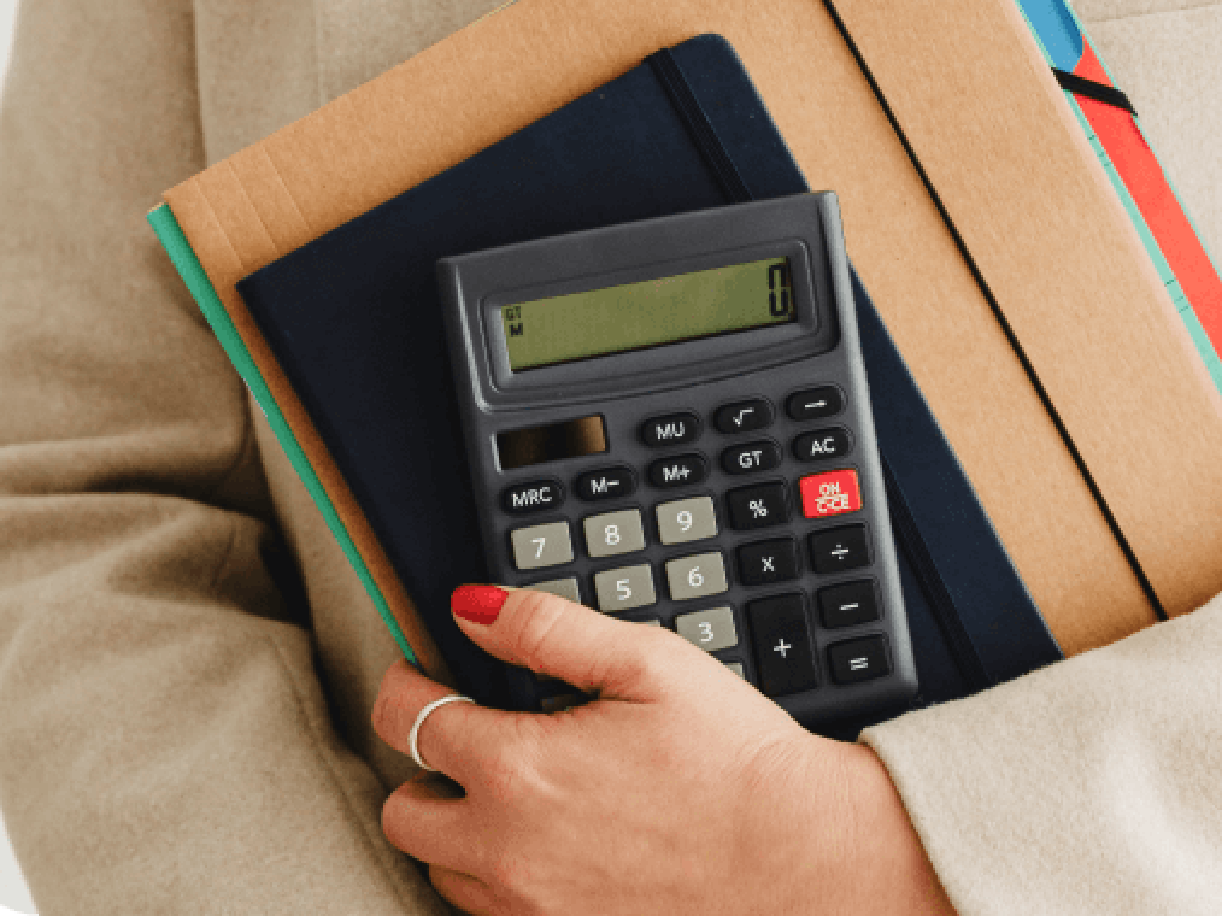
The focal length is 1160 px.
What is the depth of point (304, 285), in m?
0.298
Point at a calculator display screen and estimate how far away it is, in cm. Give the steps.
Location: (649, 314)
Edges: (504, 341), (791, 288)
Span in the image = √((791 − 504)² + (341 − 288)²) = 292 px
True span ≈ 7.6 cm
Distance = focal length × true span ÷ span in the image = 1160 × 7.6 ÷ 292 = 30.2 cm
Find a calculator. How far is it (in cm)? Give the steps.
Location: (690, 444)
Edges: (541, 242), (883, 709)
Span in the image = √((883 − 541)² + (709 − 242)²) = 579 px
True span ≈ 15.3 cm
Distance = focal length × true span ÷ span in the image = 1160 × 15.3 ÷ 579 = 30.7 cm
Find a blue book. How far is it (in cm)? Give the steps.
Location: (565, 189)
Edges: (319, 239), (1056, 652)
Span in the image = √((1056 − 319)² + (652 − 239)²) = 845 px
True span ≈ 22.4 cm
Distance = focal length × true span ÷ span in the image = 1160 × 22.4 ÷ 845 = 30.8 cm
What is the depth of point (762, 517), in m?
0.308
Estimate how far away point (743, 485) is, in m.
0.308
